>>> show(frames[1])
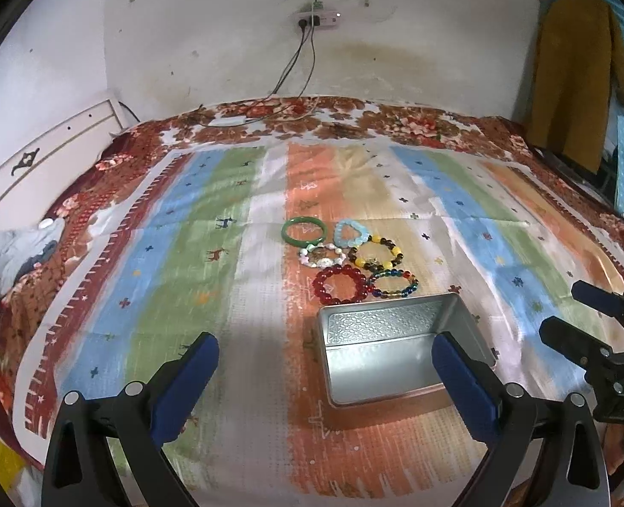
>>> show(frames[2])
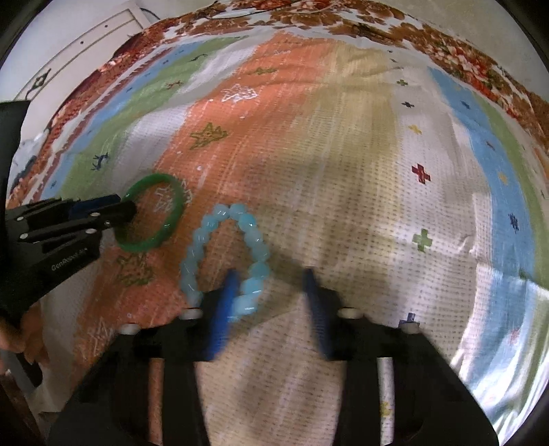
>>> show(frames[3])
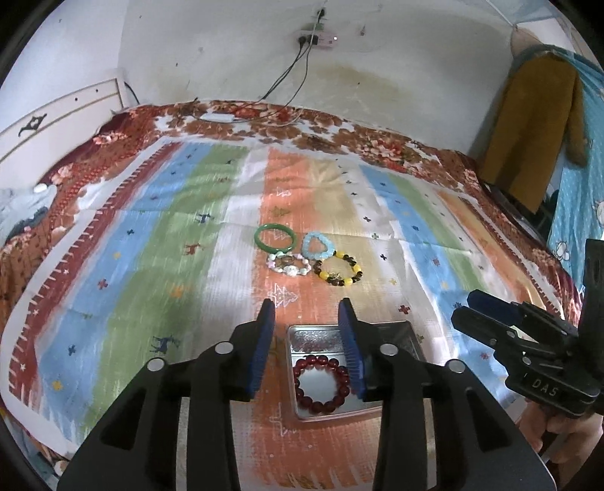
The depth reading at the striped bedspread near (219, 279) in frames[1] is 33.3cm.
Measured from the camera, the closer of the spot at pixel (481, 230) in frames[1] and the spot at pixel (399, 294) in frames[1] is the spot at pixel (399, 294) in frames[1].
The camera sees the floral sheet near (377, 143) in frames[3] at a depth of 94.0cm.
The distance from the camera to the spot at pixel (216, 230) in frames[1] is 41.6cm.
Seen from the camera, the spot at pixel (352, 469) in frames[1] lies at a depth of 16.0cm.
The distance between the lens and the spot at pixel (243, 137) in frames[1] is 80.2cm.
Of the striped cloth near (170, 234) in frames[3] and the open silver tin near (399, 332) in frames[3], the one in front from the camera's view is the open silver tin.
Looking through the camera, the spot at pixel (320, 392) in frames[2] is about 8.8cm away.
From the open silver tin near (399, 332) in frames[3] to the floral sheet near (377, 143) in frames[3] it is 93.1cm.
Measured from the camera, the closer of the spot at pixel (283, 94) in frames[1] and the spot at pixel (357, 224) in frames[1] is the spot at pixel (357, 224) in frames[1].
